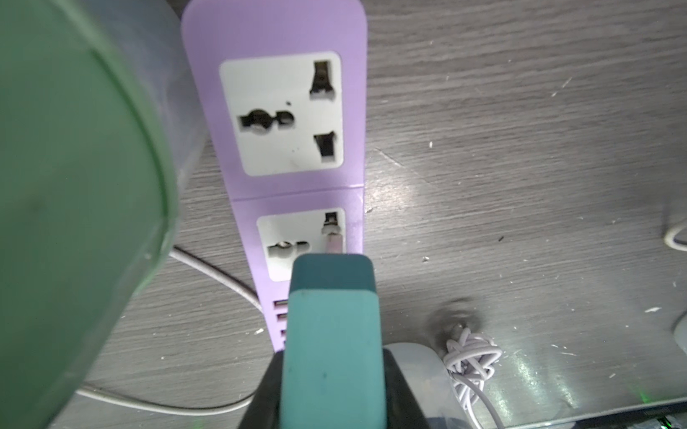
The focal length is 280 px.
dist pixel (408, 301) to the teal adapter at (332, 358) - 130 millimetres
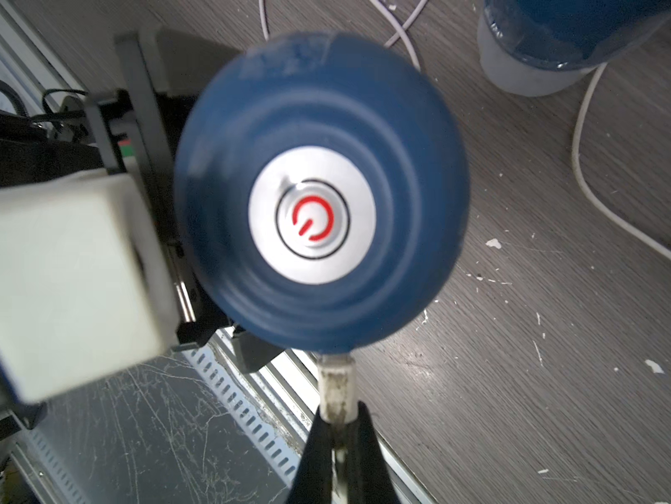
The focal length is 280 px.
dist pixel (250, 106) to pixel (490, 24) - 158 millimetres
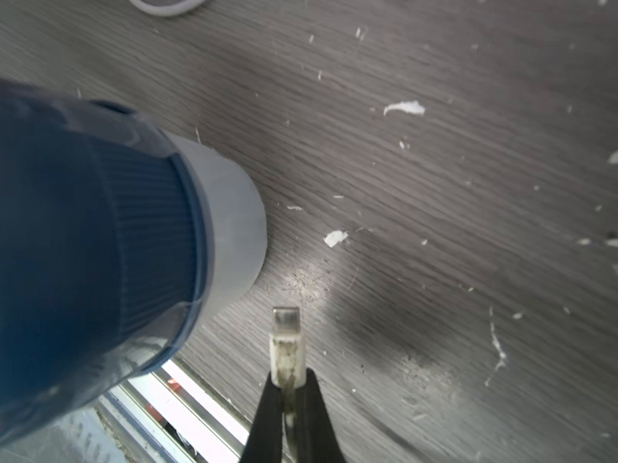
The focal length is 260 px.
dist the white plug at (286, 341) to pixel (204, 108) - 126 millimetres
